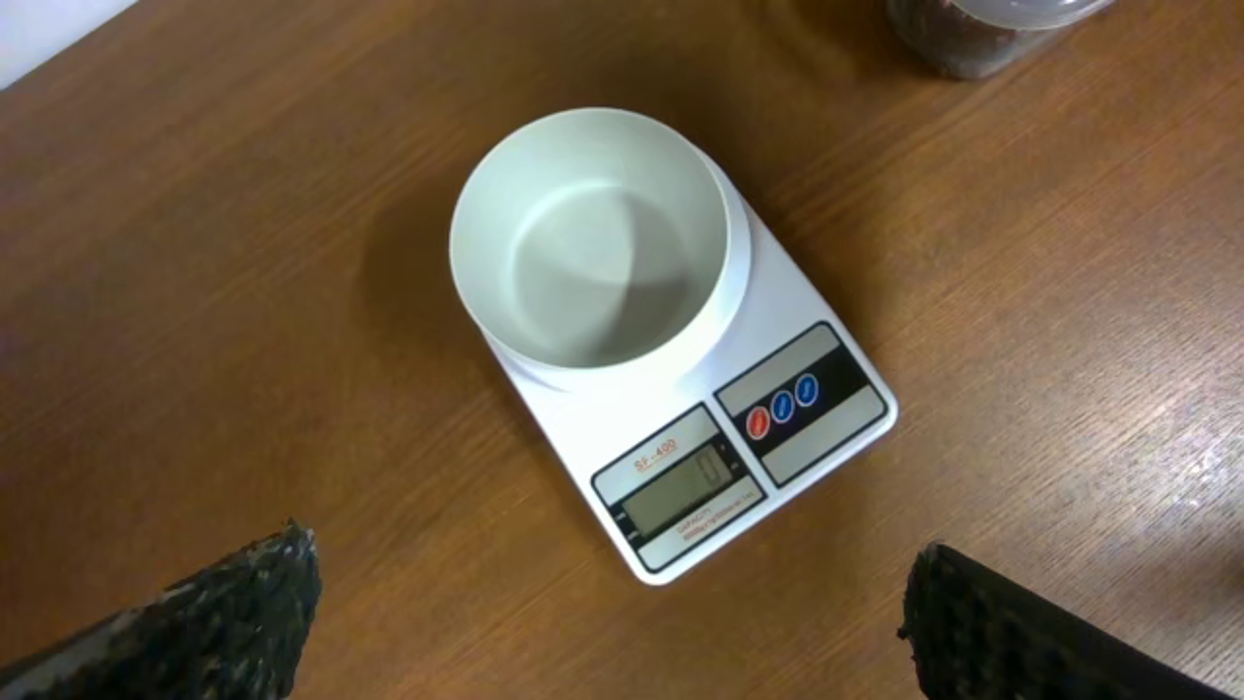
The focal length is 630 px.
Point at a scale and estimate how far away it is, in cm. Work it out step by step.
Position in the image: (689, 455)
Edge pixels: (570, 473), (828, 306)
Apparent size = sqrt((828 - 570)^2 + (473 - 306)^2) = 307 px
Real size: about 15.2 cm
Distance from the camera = focal length * real size / apparent size = 630 * 15.2 / 307 = 31.2 cm
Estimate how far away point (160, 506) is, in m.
0.346
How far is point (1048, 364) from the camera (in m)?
0.320
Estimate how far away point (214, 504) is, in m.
0.344
